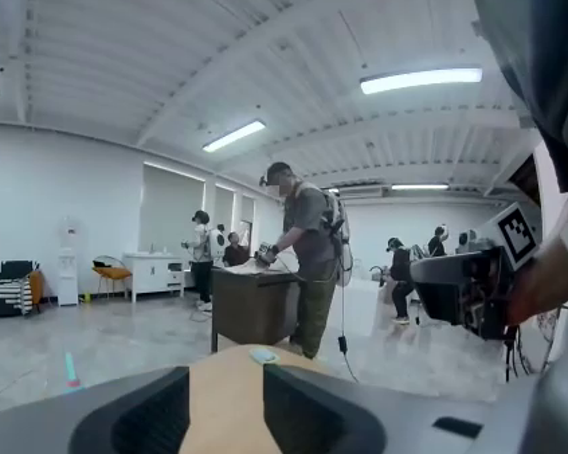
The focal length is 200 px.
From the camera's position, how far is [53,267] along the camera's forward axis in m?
1.61

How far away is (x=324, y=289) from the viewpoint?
4.602 feet

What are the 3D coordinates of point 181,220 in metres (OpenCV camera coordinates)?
(-2.033, -0.181, 3.767)

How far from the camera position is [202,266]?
3347 millimetres

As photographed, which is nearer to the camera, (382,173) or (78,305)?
(78,305)

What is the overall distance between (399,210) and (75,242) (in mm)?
6502

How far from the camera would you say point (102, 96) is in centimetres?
175.0

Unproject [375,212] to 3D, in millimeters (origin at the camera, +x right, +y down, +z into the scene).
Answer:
(2324, -398, 5281)

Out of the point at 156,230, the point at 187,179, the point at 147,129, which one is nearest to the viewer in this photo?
the point at 147,129

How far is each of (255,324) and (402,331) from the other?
2.25 m

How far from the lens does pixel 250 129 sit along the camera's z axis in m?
2.58

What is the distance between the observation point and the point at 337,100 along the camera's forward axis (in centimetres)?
248.3

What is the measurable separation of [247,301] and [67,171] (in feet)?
10.64

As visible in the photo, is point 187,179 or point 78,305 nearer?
point 78,305

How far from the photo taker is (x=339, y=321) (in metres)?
2.44

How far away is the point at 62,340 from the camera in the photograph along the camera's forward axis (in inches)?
34.71

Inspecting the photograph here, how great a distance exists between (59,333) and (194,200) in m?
3.49

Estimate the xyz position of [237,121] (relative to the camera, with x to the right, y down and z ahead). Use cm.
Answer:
(-62.2, -158.9, 288.8)

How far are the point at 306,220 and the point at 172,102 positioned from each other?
221.1 cm

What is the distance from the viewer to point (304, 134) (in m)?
3.31

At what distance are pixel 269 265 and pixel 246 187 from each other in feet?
13.82

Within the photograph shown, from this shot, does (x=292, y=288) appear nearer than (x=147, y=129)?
Yes

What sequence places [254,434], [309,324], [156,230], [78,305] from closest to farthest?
[254,434], [309,324], [78,305], [156,230]
